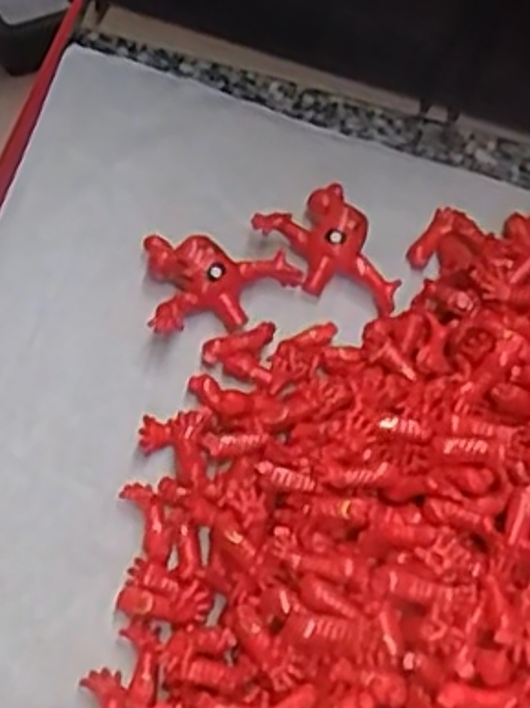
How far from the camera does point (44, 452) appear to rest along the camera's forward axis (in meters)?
0.29

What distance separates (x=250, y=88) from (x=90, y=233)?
81 mm

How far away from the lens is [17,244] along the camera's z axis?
1.056 ft

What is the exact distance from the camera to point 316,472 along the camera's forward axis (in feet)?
0.92

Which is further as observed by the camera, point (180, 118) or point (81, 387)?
point (180, 118)

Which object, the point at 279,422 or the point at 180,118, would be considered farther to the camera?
the point at 180,118

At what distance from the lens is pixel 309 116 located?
0.36 m

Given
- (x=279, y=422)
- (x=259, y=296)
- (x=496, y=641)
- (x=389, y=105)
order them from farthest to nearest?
(x=389, y=105), (x=259, y=296), (x=279, y=422), (x=496, y=641)

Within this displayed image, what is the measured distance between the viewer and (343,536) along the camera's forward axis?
11.05 inches

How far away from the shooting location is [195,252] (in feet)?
1.04

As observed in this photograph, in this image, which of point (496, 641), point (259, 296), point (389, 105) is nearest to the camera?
point (496, 641)

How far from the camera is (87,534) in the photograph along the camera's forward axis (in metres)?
0.28

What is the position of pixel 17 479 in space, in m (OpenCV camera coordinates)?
(-0.067, 0.034, 0.286)

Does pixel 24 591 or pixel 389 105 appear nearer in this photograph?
pixel 24 591

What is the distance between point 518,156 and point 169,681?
0.708 feet

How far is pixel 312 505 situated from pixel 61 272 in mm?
108

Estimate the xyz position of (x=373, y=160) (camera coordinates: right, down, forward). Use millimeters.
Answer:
(36, -65, 359)

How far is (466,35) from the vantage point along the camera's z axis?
352 millimetres

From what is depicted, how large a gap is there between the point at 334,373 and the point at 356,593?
2.74 inches

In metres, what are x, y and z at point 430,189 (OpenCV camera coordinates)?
(0.054, -0.054, 0.355)

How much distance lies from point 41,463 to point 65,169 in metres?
0.10

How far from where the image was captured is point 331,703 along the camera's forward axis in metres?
0.25

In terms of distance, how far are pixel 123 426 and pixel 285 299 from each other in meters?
0.07
